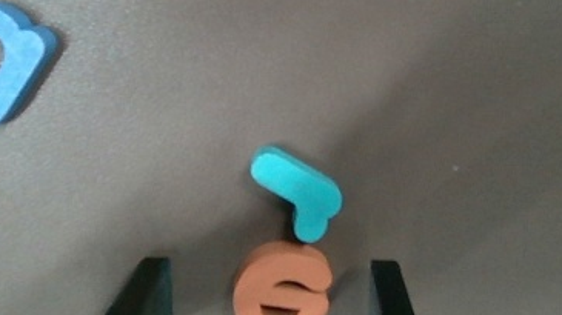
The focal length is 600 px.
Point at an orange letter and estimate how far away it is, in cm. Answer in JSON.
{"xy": [284, 280], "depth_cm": 16.0}
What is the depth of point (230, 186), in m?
0.158
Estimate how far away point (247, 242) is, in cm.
16.0
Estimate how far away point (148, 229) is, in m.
0.157
